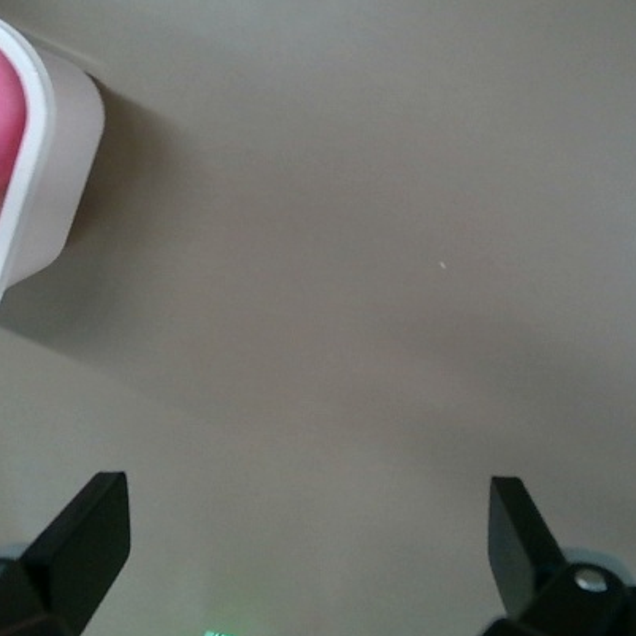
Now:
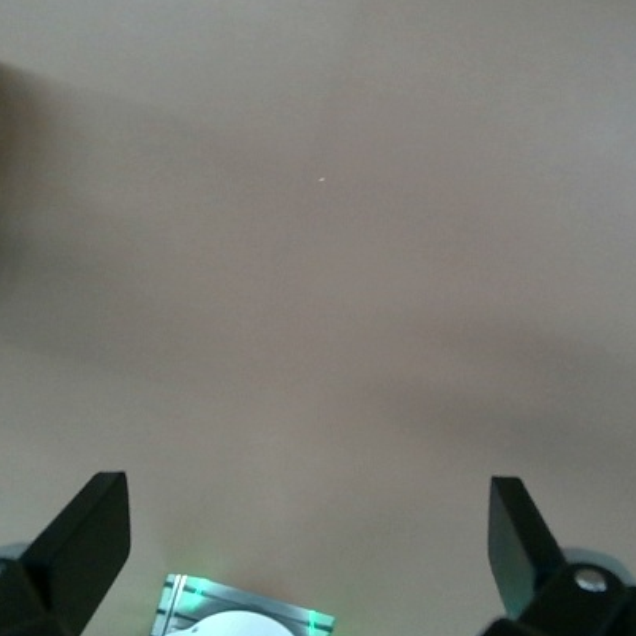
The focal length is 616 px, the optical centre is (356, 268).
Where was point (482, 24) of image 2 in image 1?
[634, 136]
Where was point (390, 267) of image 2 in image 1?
[491, 362]
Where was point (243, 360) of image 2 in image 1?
[322, 429]
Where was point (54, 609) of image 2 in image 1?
on the gripper
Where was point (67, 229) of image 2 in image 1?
[169, 270]
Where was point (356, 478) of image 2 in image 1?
[413, 564]
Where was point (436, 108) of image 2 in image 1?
[570, 212]
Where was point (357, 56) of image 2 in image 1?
[499, 147]
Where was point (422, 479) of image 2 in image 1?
[481, 577]
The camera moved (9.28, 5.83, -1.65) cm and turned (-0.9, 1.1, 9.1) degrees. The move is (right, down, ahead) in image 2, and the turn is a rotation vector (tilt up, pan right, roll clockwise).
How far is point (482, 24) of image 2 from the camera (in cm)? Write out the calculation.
In image 1: (634, 136)
Lens distortion: small
Without the rotation = (634, 136) rotated by (0.9, -1.1, -9.1) degrees = (596, 86)
Disparity in x = 596 - 482 = 114 px
Pixels from centre = 596 - 356 = 240 px
Depth = (focal length * move right - pixels from centre * move ahead) / disparity = (616 * 9.28 - 240 * (-1.65)) / 114 = (5716.48 - (-396)) / 114 = 6112.48 / 114 = 53.6 cm
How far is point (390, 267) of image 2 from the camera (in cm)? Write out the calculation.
In image 1: (491, 362)
Lens distortion: small
Without the rotation = (491, 362) rotated by (0.9, -1.1, -9.1) degrees = (491, 330)
Disparity in x = 491 - 390 = 101 px
Pixels from centre = 491 - 356 = 135 px
Depth = (focal length * move right - pixels from centre * move ahead) / disparity = (616 * 9.28 - 135 * (-1.65)) / 101 = (5716.48 - (-222.75)) / 101 = 5939.23 / 101 = 58.8 cm
